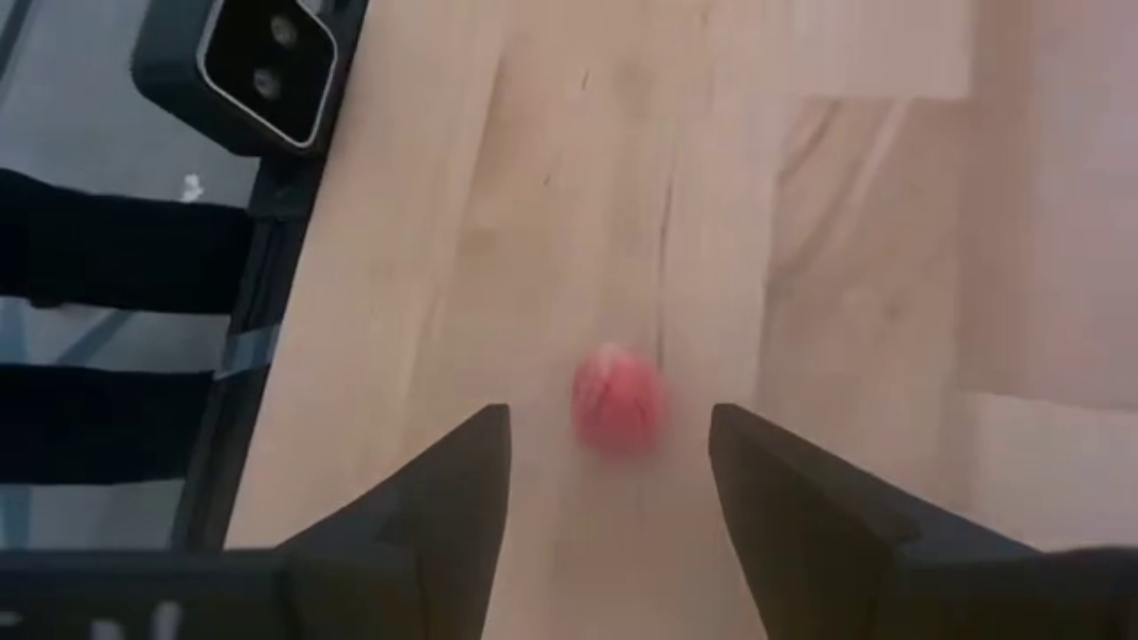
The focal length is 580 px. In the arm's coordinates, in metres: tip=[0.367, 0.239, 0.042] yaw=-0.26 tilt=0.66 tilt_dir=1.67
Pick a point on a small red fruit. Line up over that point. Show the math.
Small red fruit: pixel (617, 384)
Going straight down, the gripper lands at: (649, 435)
Gap right in the picture ~ -0.006 m
Gap up in the picture ~ 0.012 m
Picture right, in the arm's axes = (cos(yaw), sin(yaw)) = (cos(-0.26), sin(-0.26)) = (0.966, -0.257)
Picture up, in the arm's axes = (-sin(yaw), cos(yaw)) = (0.257, 0.966)
Move = gap right * picture right + gap up * picture up = -0.006 * (0.966, -0.257) + 0.012 * (0.257, 0.966) = (-0.003, 0.013) m
Target = tip + move = (0.367, 0.239) + (-0.003, 0.013) = (0.364, 0.252) m
Length of the move = sqrt((-0.003)**2 + 0.013**2) = 0.013 m
Lined up to begin with (within 0.02 m)? 0.013 < 0.02, so yes
